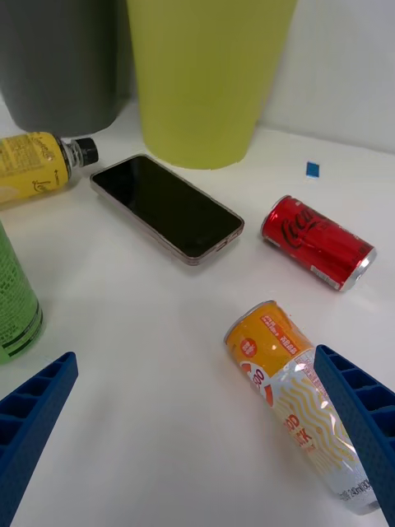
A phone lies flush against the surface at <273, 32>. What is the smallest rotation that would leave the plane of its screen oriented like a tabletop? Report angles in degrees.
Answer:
84°
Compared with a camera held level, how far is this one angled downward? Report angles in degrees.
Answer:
49°
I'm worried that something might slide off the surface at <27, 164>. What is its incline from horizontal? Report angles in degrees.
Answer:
59°
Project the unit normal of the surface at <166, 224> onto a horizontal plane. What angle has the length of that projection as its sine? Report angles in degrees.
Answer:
0°
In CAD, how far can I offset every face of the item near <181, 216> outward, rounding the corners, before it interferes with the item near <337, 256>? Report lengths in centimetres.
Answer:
3cm
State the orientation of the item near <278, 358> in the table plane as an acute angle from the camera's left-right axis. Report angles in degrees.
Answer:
57°
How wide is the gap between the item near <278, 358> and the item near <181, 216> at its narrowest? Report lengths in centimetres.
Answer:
7cm
